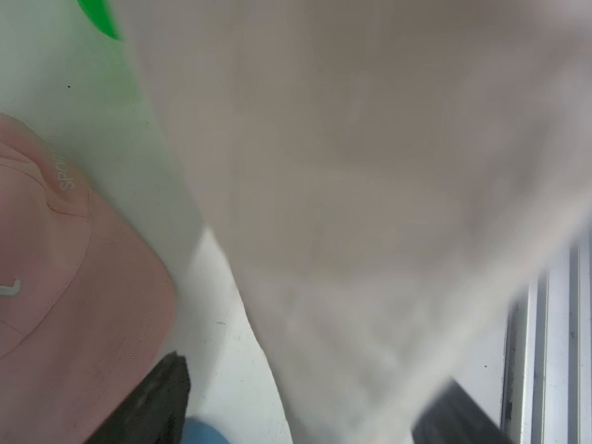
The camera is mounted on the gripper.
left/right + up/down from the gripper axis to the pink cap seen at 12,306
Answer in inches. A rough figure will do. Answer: Move 7in left and 3in down.
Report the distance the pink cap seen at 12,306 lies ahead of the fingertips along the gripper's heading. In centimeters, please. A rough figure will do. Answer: 9cm in the pointing direction.
